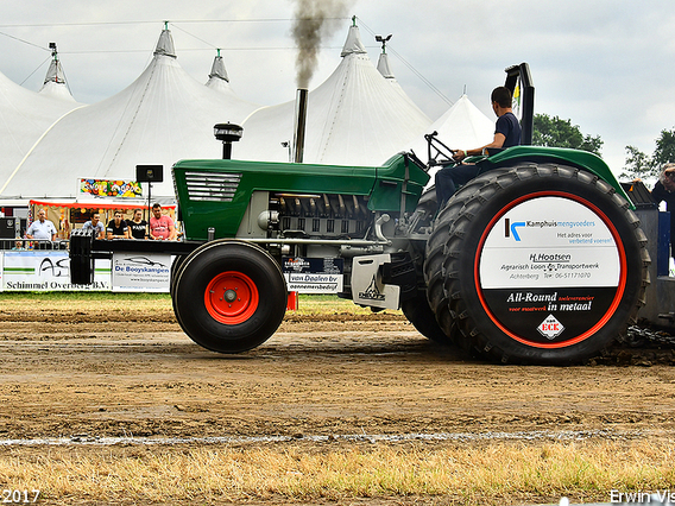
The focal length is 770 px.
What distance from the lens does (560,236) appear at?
5863 millimetres

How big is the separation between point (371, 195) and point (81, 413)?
3.48 meters

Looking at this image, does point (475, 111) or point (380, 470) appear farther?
point (475, 111)

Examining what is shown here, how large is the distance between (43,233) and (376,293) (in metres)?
11.1

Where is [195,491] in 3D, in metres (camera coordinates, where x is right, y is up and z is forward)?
(-0.54, -0.91, 2.91)

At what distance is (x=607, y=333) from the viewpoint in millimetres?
5845

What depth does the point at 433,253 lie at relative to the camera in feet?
19.0

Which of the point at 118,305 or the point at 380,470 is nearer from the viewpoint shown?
the point at 380,470

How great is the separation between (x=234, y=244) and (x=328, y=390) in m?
1.72

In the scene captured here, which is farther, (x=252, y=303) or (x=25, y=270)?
(x=25, y=270)

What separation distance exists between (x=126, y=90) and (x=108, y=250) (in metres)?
23.5

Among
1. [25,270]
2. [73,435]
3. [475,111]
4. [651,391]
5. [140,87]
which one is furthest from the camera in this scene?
[140,87]

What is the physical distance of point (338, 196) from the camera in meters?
6.84

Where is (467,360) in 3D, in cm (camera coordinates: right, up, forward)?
(107, -88, 631)

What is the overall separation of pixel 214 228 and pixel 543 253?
9.08 feet

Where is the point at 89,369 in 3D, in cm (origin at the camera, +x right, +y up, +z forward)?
(-184, -87, 566)

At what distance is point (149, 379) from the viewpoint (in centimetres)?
522

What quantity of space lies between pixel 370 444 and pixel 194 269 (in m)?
2.80

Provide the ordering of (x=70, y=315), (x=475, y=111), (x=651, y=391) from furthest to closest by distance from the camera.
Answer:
(x=475, y=111)
(x=70, y=315)
(x=651, y=391)

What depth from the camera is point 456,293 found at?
564 centimetres

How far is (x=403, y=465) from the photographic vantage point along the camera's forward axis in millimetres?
3200

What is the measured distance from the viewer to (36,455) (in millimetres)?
3291

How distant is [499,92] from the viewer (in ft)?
20.2
